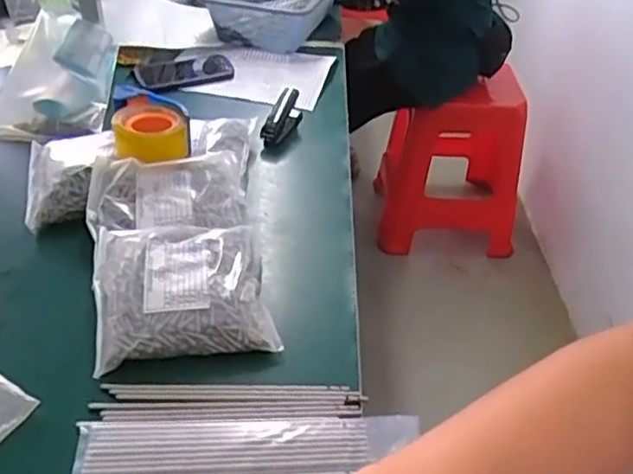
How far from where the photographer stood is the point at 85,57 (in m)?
1.004

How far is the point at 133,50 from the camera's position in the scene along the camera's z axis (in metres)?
1.114

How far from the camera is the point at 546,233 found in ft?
6.120

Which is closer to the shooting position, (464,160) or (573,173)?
(573,173)

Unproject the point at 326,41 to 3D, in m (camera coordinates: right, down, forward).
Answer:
(0.019, -0.377, 1.251)

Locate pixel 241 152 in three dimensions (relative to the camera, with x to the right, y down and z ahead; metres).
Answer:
(-0.106, -0.120, 0.921)

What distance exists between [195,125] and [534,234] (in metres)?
1.320

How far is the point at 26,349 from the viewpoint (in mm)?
676

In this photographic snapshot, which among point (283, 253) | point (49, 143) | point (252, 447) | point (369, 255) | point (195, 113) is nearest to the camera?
point (252, 447)

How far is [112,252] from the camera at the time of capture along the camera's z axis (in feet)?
2.433

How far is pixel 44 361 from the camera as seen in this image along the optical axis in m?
0.665

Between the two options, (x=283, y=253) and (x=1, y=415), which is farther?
(x=283, y=253)

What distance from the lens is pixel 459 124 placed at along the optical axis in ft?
5.478

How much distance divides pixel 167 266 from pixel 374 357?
1181 millimetres

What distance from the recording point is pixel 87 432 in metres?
0.606

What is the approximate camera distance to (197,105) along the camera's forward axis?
1.089 meters

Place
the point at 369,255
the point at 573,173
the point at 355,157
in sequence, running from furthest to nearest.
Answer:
the point at 355,157
the point at 369,255
the point at 573,173

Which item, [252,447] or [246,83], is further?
[246,83]

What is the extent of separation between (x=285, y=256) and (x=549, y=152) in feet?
3.781

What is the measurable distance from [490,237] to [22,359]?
1422mm

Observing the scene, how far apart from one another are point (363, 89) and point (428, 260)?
19.87 inches

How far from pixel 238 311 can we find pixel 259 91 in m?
0.533

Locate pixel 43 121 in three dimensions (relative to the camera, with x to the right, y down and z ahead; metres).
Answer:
(-0.407, -0.172, 0.967)
